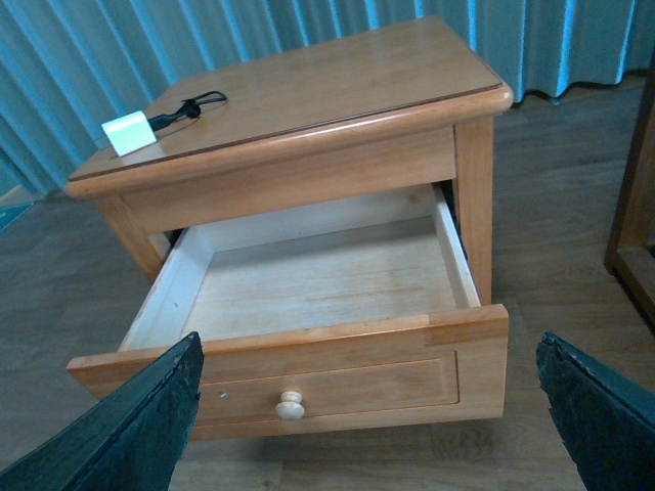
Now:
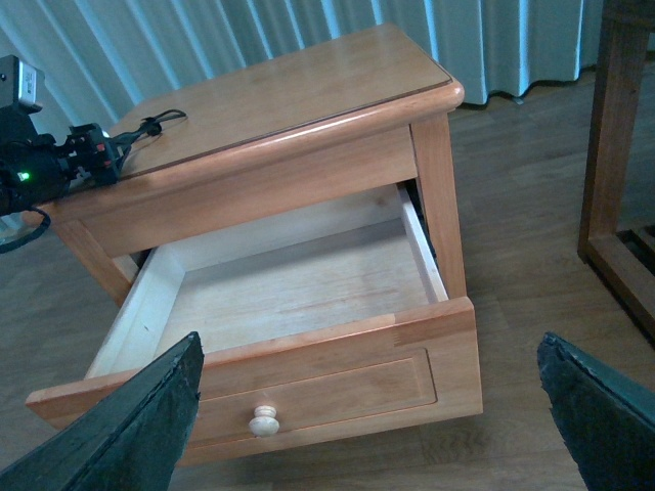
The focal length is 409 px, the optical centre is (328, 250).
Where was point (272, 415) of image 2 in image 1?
[298, 401]
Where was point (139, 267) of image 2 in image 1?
[171, 245]
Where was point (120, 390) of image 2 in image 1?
on the gripper
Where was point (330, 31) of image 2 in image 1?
[368, 17]
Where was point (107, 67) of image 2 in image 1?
[144, 40]
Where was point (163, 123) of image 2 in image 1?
[202, 106]
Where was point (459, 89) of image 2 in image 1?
[508, 94]
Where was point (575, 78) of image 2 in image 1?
[617, 81]
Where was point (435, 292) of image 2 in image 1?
[466, 295]
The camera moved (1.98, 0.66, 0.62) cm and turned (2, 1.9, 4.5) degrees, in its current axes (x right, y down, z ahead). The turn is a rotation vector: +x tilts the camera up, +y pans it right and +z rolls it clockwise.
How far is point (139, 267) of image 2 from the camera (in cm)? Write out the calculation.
In image 1: (171, 245)
Lens distortion: small
With the camera's turn undone = (171, 245) rotated by (-2, -1.9, -4.5) degrees = (156, 272)
Shift in x = 156 − 139 = 17 px
Pixels from centre = 156 − 328 = -172 px
Depth = (focal length × move right − pixels from centre × move ahead) ÷ shift = (409 × 1.98 − (-172) × 0.62) ÷ 17 = (809.82 − (-106.64)) ÷ 17 = 916.46 ÷ 17 = 53.9 cm
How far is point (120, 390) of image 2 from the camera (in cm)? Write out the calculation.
In image 1: it moves with the camera, so can't triangulate
Estimated depth ≈ 7.8 cm
